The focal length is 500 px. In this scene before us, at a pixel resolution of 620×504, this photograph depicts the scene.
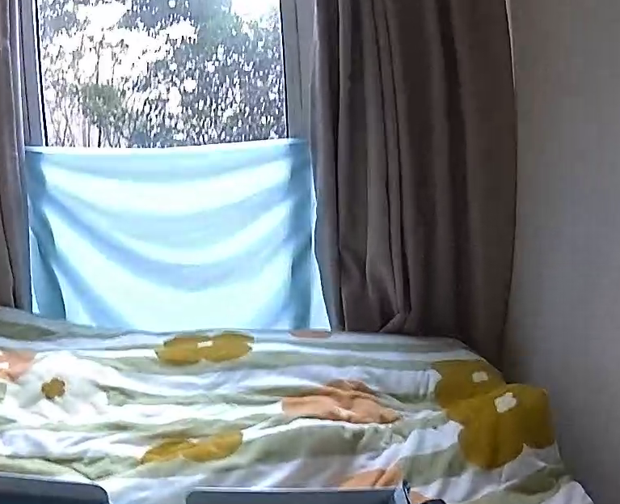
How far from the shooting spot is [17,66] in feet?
4.551

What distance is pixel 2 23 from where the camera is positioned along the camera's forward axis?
126.8 cm

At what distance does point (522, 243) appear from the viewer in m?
1.492

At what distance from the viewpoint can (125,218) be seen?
1639mm

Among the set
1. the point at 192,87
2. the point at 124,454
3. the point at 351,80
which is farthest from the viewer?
the point at 192,87

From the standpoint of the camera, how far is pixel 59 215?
160.2 centimetres

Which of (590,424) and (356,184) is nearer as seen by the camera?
(590,424)

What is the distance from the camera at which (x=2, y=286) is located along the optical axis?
4.927 feet

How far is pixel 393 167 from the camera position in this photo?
1.476 m

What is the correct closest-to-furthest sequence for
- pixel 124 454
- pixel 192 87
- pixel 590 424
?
pixel 124 454, pixel 590 424, pixel 192 87

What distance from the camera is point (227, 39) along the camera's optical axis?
158.6cm

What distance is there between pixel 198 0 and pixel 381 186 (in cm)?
87.6

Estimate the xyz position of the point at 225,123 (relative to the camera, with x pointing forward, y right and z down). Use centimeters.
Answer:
(165.1, -27.0, -44.6)

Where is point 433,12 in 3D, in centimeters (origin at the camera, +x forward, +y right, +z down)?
(138.0, 41.0, -74.6)

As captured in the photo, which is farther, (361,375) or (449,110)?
(449,110)

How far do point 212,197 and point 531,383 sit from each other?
1.190 meters

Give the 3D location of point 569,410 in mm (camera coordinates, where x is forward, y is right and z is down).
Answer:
(1155, 716, 366)

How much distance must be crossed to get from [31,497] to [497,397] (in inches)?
36.47

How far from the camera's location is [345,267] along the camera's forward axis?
5.423 feet

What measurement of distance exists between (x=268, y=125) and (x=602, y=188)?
42.20 inches

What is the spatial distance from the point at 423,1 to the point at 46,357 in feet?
5.052

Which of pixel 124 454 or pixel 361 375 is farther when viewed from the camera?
pixel 361 375

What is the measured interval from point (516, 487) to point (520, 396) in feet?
0.645
